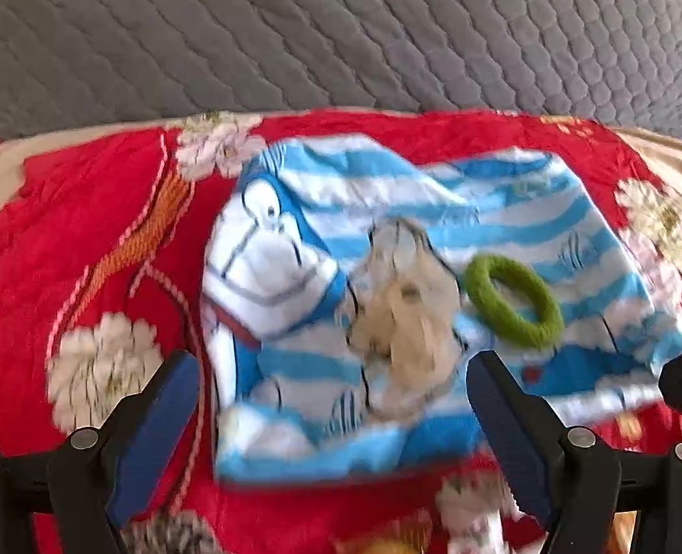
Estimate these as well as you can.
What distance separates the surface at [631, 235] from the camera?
~34.0 cm
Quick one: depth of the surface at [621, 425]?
~22.5 cm
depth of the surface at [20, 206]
~29.7 cm
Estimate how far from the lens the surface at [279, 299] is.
~25.4 cm
